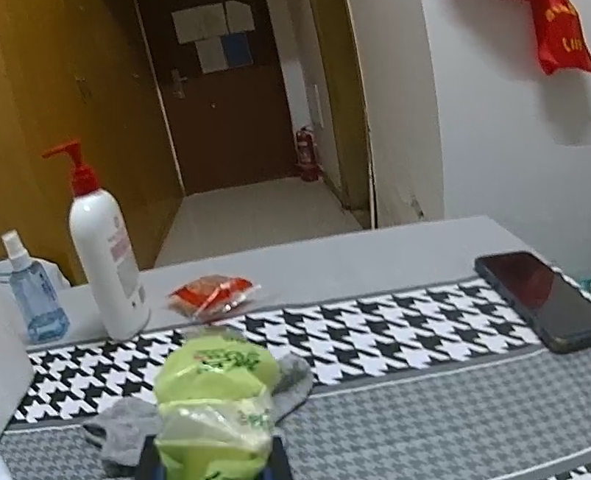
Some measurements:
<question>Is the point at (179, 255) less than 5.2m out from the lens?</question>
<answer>Yes.</answer>
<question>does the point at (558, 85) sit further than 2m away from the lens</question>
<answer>No.</answer>
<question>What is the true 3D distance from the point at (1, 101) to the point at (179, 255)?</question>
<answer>In the real scene, the point at (1, 101) and the point at (179, 255) are separated by 1.61m, point to point.</answer>
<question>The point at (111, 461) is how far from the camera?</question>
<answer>The distance from the camera to the point at (111, 461) is 0.25m.</answer>
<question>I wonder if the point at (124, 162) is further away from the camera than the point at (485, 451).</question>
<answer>Yes.</answer>
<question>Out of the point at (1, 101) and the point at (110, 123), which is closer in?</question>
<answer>In the comparison between the point at (1, 101) and the point at (110, 123), the closer to the camera is the point at (1, 101).</answer>
